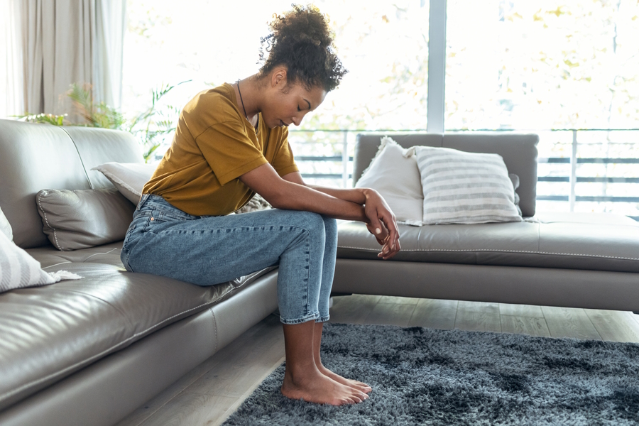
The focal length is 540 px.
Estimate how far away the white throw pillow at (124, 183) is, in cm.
211.1
